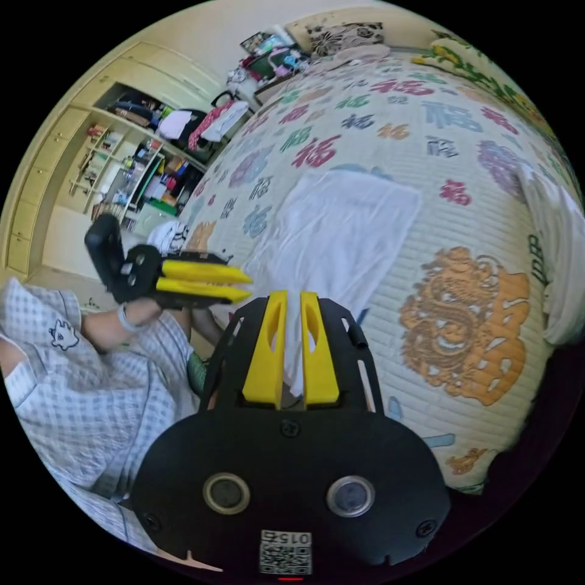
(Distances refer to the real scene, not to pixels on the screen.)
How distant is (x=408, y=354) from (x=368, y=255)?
0.436 ft

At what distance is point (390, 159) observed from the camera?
0.206 metres

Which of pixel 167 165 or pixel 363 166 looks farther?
pixel 167 165

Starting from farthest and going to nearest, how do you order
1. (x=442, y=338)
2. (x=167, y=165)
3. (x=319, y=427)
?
(x=167, y=165), (x=442, y=338), (x=319, y=427)

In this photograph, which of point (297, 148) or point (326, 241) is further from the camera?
point (297, 148)

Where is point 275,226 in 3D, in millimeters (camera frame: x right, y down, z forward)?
(-28, -132, 313)

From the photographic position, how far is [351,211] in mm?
232

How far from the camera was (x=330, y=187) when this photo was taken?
0.856ft

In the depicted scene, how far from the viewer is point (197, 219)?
1.895 feet

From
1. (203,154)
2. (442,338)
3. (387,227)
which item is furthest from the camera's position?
(203,154)

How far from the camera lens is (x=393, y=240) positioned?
7.61 inches

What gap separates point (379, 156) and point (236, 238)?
13.65 inches

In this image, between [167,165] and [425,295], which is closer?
[425,295]

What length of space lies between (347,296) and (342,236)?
0.295 feet

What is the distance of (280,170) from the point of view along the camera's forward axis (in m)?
0.352

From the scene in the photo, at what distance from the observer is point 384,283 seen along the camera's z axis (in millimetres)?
192

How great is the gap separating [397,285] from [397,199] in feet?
0.423

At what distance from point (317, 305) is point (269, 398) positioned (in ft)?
0.199

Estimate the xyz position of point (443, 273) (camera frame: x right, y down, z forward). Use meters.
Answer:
(0.179, -0.026, 0.152)

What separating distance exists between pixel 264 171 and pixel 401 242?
0.396 meters

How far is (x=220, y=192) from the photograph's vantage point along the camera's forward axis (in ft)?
1.694

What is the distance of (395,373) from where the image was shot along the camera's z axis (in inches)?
6.39

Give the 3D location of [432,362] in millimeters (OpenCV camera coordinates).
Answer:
(158, 73, 142)
